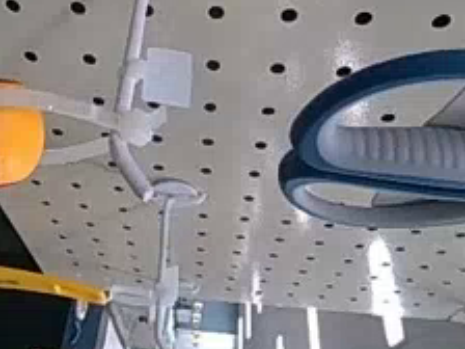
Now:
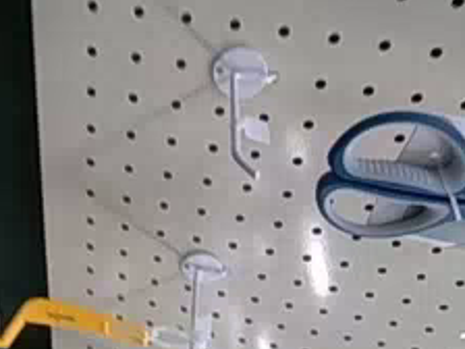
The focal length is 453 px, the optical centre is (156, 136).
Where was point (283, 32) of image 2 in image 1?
out of view
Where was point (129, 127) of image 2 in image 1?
[25, 48]
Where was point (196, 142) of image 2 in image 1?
[121, 56]
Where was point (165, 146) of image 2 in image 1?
[83, 66]
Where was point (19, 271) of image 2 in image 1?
out of view
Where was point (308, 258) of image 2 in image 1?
hidden
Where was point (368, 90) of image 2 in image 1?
out of view
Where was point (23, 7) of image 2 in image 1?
out of view
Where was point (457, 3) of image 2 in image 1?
out of view
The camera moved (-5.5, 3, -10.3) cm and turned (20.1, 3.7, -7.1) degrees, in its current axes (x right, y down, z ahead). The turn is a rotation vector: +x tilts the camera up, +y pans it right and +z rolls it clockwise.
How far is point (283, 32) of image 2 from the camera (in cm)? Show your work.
In image 1: out of view, so can't triangulate
Depth by eye ≈ 26.6 cm
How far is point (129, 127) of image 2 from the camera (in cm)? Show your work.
In image 1: (25, 48)
Lens distortion: small
Corrected for the turn = (25, 48) rotated by (-20.1, -3.7, 7.1) degrees = (-4, 190)
Shift in x = -4 - 129 = -133 px
Pixels from centre = -4 - 156 = -160 px
Depth = (focal length · move right - pixels from centre · move ahead) / shift = (453 · (-5.5) - (-160) · (-10.3)) / (-133) = (-2491.5 - 1648) / (-133) = -4139.5 / (-133) = 31.1 cm
